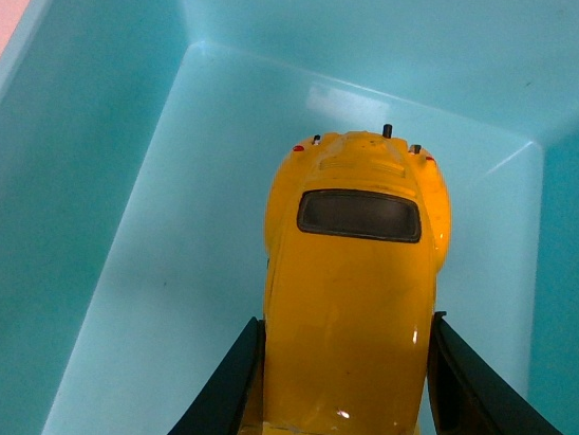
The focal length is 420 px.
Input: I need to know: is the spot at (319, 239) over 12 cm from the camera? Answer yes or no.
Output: no
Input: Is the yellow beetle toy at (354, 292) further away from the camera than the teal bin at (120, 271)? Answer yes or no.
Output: no
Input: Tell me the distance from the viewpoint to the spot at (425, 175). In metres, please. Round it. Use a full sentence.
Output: The spot at (425, 175) lies at roughly 0.10 m from the camera.
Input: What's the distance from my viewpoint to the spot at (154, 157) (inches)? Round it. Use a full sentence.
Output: The camera sees the spot at (154, 157) at a depth of 8 in.
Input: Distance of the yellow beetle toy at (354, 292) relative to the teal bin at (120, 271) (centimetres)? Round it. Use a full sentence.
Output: The vector from the teal bin at (120, 271) to the yellow beetle toy at (354, 292) has a length of 14 cm.
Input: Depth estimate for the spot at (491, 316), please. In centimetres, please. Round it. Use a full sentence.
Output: The estimated depth of the spot at (491, 316) from the camera is 21 cm.
